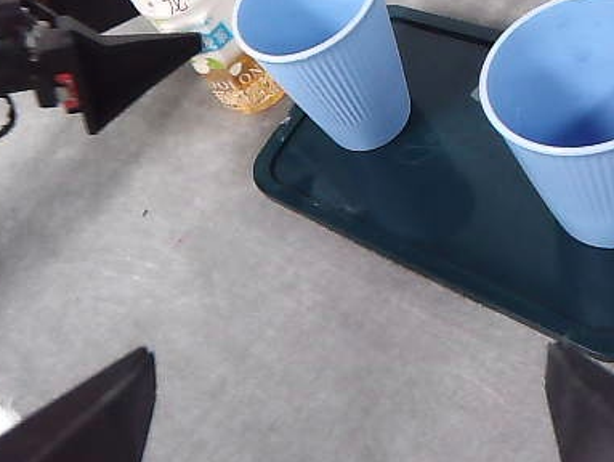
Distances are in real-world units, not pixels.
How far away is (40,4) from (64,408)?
386mm

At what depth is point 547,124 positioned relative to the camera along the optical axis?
1.151 feet

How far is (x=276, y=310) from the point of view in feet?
1.41

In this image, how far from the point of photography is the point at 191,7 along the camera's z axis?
42.9 centimetres

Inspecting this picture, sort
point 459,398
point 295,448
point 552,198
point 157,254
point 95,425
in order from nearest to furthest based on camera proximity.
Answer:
point 95,425 → point 552,198 → point 459,398 → point 295,448 → point 157,254

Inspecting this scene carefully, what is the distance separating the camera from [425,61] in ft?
1.52

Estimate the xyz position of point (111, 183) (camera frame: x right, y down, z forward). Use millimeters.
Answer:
(-144, -35, 543)

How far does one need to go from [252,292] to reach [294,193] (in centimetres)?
6.7

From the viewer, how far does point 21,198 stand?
57.7 cm

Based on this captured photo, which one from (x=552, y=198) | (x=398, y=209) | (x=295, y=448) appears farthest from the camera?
(x=398, y=209)

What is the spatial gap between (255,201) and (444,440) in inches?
7.83

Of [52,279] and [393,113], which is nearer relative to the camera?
[393,113]

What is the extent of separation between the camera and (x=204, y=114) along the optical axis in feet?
1.76

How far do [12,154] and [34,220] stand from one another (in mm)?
83

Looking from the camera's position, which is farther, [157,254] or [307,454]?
[157,254]

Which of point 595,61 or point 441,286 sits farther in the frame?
point 441,286

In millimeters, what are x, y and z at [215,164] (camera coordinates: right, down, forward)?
(-64, -47, 506)

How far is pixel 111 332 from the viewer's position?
1.557 ft

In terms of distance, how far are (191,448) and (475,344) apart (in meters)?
0.17

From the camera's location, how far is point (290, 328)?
16.49 inches

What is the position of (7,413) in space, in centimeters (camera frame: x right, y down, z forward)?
(-19.0, 11.5, 47.9)

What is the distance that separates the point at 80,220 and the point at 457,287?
0.957 ft

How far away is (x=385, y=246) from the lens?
411mm
